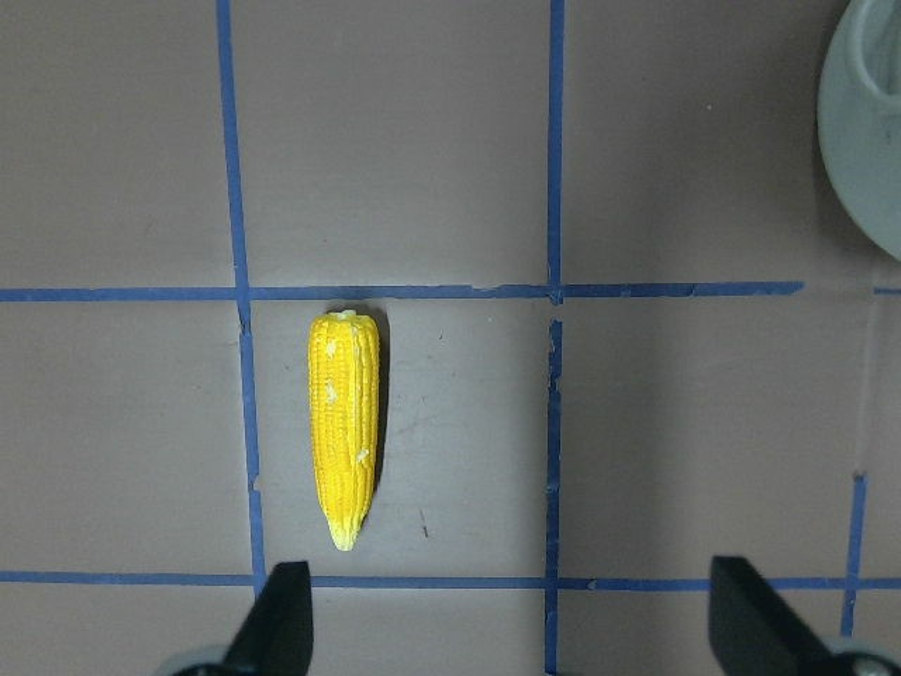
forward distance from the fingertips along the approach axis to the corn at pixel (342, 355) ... 30.9 centimetres
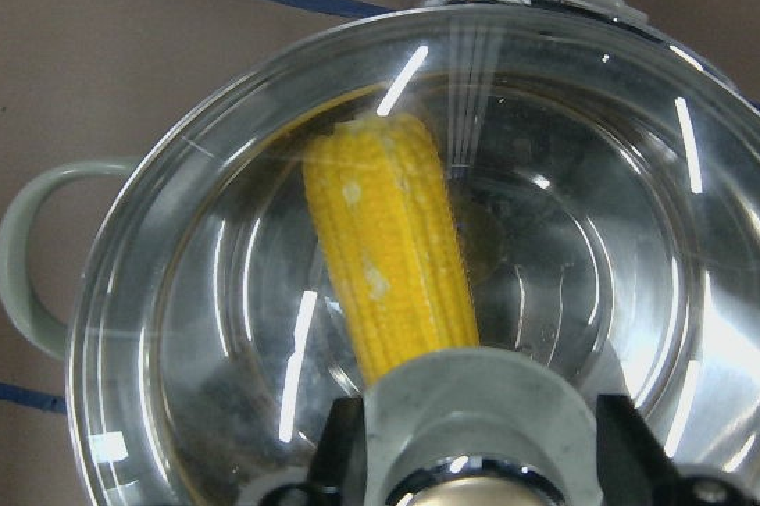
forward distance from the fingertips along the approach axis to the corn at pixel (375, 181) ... 7.3 centimetres
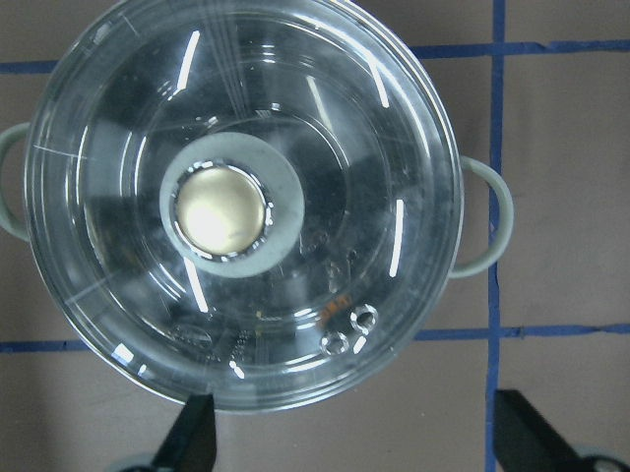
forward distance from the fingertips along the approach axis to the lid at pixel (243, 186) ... 3.9 centimetres
